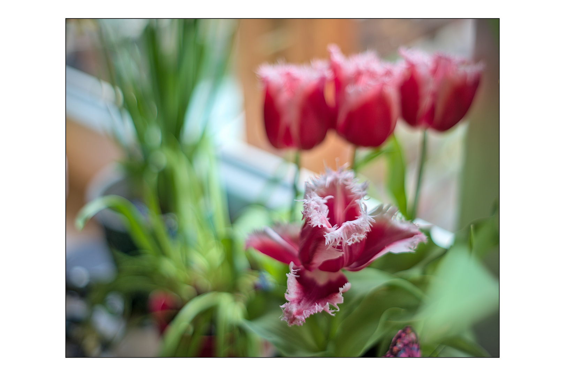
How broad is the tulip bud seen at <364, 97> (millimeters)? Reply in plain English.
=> The tulip bud seen at <364, 97> is roughly 43 mm across.
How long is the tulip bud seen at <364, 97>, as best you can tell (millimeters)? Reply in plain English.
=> In the real world, the longest dimension of the tulip bud seen at <364, 97> is about 64 mm.
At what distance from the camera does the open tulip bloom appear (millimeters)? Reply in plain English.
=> The scene depth at the open tulip bloom is 311 mm.
